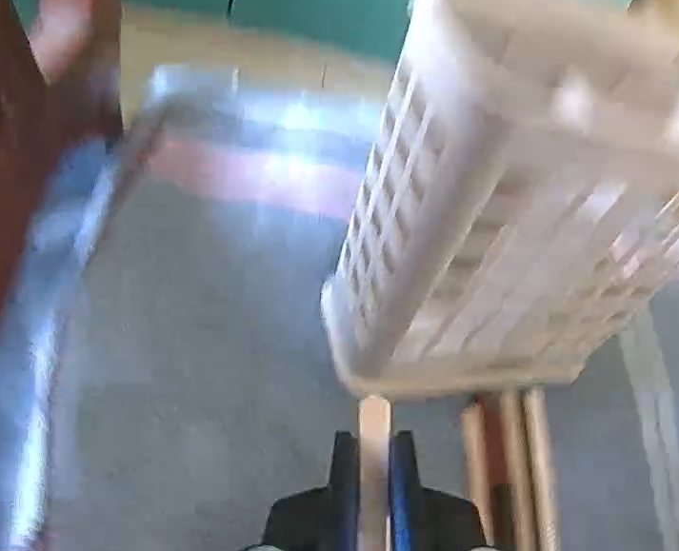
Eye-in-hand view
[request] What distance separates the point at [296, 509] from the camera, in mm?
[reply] ~92 mm
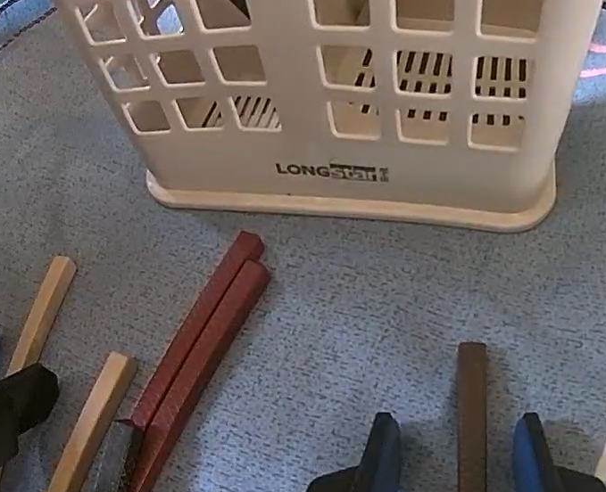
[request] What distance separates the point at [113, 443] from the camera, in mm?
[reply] ~125 mm
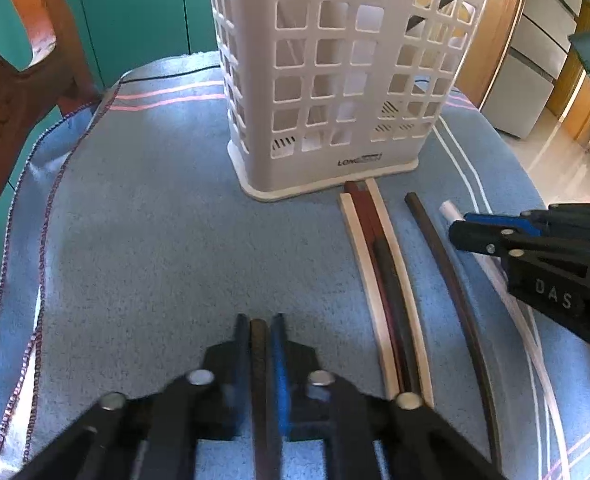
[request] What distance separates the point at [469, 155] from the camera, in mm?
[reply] ~201 mm
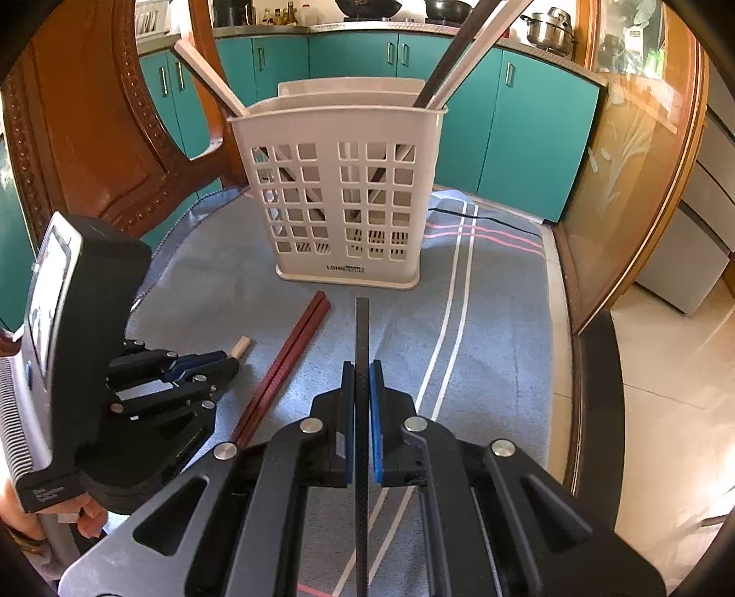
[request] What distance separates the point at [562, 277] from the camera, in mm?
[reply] ~911 mm
